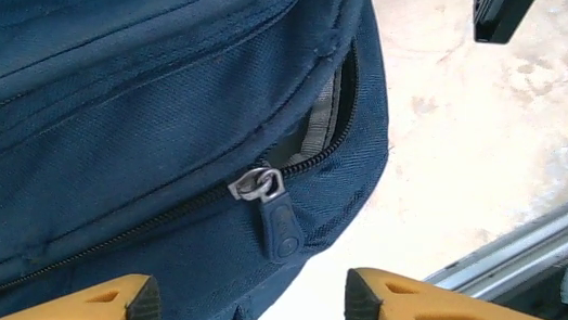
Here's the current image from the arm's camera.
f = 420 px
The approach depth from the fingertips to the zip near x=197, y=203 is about 3.2 cm.
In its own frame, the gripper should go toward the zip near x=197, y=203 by 1.5 cm left and 0.1 cm up.
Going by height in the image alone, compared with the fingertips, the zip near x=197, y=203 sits higher.
